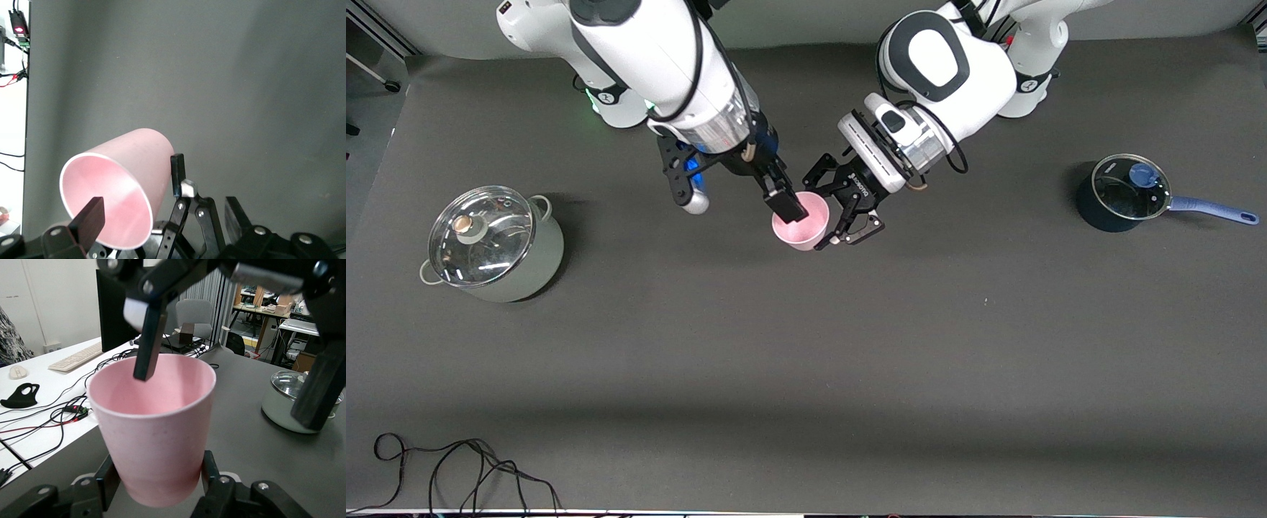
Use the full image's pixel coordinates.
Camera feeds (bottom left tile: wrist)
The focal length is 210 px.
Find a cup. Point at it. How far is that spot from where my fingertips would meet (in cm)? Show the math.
Where the fingertips would meet: pixel (161, 469), depth ≈ 16.4 cm
Cup: pixel (154, 437), depth ≈ 9.0 cm
Forward = object depth − fingertip depth = 9.0 − 16.4 = -7.4 cm
Right of the fingertips ≈ 0.2 cm
Down from the fingertips ≈ -4.2 cm
Straight-line distance = √(forward² + right² + down²) = √((-7.4)² + 0.2² + (-4.2)²) = 8.5 cm
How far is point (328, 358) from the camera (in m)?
0.133
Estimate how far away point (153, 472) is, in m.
0.107
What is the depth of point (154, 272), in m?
0.107
